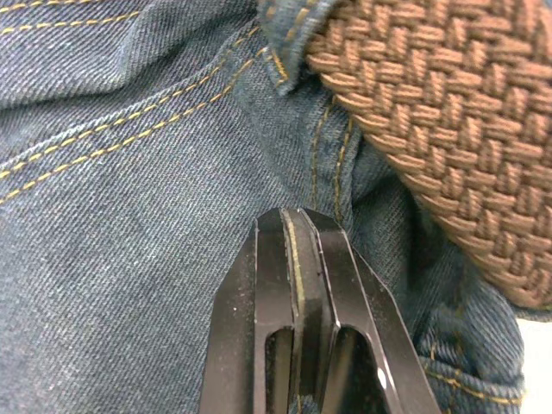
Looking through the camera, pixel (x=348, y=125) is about 81 millimeters away.
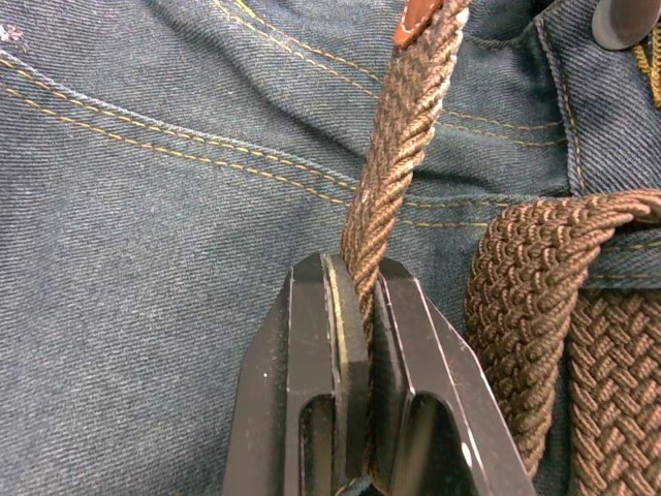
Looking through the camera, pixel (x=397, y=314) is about 67 millimeters away.
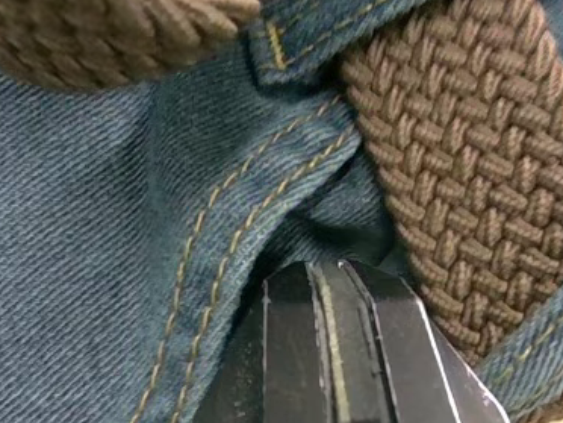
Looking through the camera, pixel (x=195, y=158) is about 93 millimeters away.
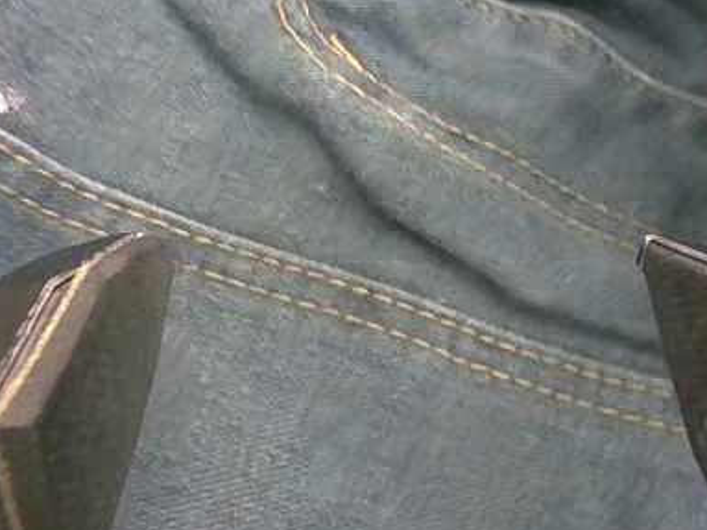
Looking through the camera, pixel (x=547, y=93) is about 165 millimeters away.
